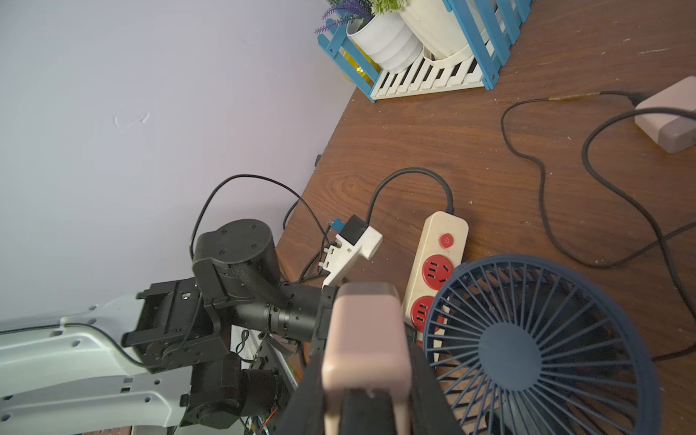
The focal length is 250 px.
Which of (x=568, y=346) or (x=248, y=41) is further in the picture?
(x=248, y=41)

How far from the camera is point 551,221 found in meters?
0.249

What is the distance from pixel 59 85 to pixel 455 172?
638 millimetres

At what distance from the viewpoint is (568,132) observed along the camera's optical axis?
266mm

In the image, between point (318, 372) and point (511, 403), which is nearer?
point (318, 372)

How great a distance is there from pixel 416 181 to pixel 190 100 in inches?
18.73

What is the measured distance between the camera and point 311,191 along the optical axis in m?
0.640

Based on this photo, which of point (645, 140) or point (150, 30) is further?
point (150, 30)

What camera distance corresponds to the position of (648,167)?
210 millimetres

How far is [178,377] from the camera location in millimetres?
352

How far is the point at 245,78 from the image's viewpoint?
1.871 feet

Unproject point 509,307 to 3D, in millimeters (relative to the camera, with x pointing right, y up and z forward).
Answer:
(107, -56, 163)

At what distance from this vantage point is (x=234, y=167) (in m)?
0.592

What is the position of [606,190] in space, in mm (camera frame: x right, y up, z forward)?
(241, 23, 225)

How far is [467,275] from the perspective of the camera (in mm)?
193

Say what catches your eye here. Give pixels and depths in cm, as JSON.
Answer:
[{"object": "pink plug", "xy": [365, 327], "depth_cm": 7.9}]

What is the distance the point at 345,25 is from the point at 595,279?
550 millimetres

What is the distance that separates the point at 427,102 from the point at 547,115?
7.91 inches
